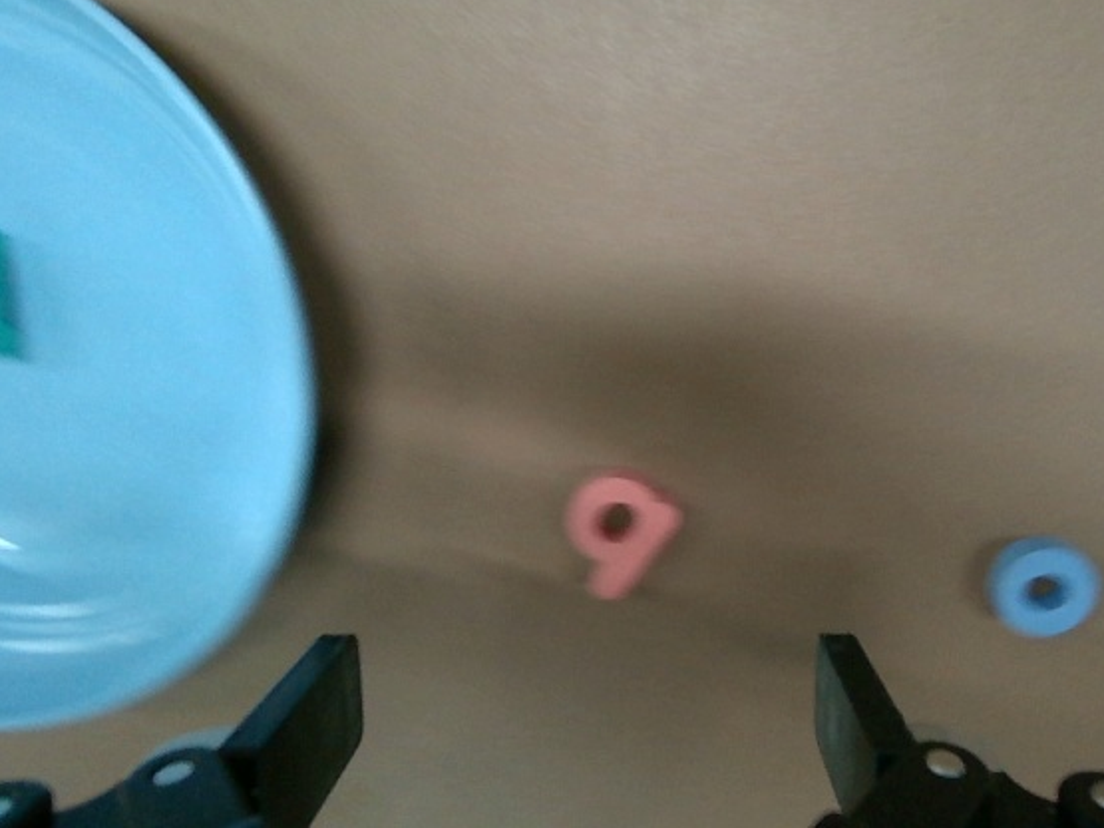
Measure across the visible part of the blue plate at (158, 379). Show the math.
True span ≈ 15.3 cm
Edge pixels: (155, 58), (155, 689)
Span in pixels = 689 − 58 = 631 px
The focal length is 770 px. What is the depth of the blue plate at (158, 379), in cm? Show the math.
Distance = focal length × true span / span in pixels = 770 × 15.3 / 631 = 18.7 cm
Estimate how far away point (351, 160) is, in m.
0.192
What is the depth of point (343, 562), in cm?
21.5
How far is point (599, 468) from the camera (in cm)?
20.6
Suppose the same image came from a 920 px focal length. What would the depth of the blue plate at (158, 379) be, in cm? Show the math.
Distance = focal length × true span / span in pixels = 920 × 15.3 / 631 = 22.3 cm
